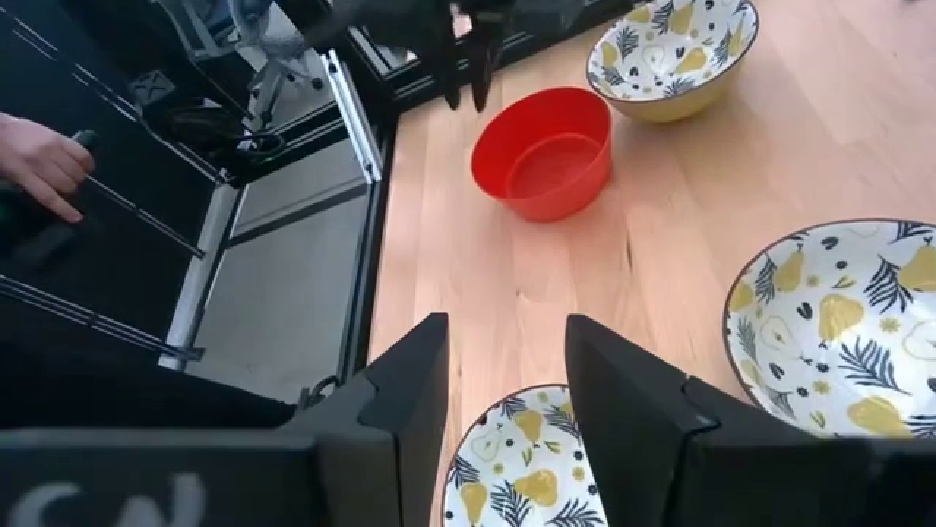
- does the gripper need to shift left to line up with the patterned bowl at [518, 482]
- Nope
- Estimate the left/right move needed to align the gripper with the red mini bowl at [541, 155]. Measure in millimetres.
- Right by 63 mm
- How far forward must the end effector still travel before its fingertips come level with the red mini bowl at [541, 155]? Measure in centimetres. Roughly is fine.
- 37 cm
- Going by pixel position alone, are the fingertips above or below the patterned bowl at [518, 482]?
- Above
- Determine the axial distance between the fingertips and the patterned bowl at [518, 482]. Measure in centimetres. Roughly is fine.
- 13 cm
